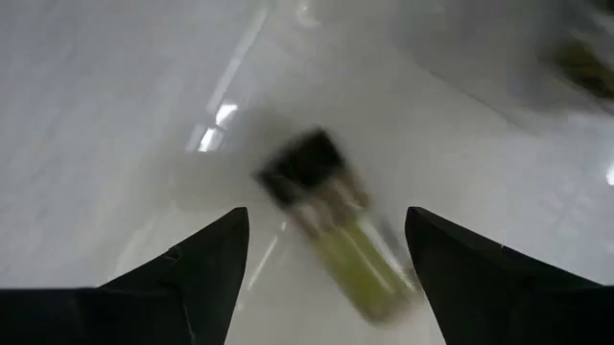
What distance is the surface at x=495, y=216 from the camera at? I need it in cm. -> 21.1 centimetres.
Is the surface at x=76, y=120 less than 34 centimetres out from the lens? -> Yes.
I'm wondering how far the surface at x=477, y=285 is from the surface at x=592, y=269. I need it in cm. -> 23.9 centimetres.
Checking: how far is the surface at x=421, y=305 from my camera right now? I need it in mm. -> 211 millimetres.
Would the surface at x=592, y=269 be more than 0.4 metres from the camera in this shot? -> No.
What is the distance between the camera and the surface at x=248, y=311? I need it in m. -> 0.193 metres.
